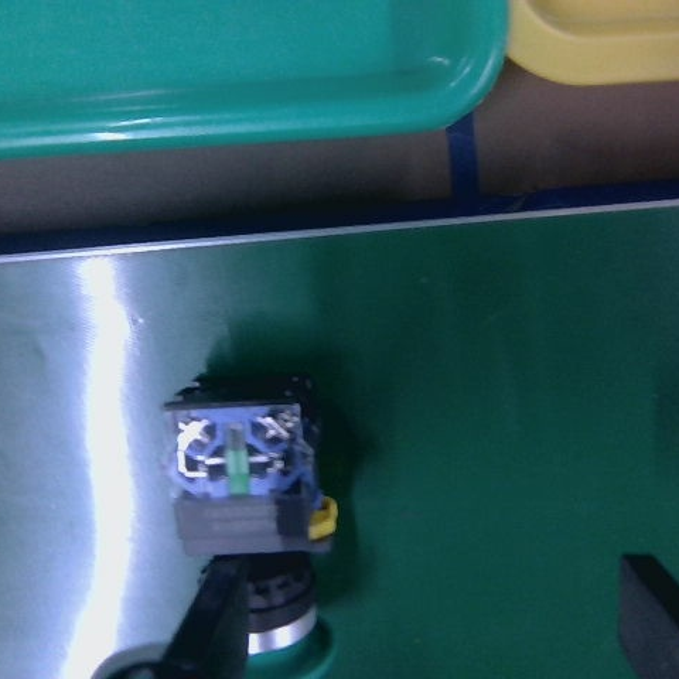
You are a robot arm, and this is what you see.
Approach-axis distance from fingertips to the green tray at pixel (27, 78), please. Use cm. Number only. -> 7.8
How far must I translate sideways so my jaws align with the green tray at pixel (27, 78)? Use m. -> 0.132 left
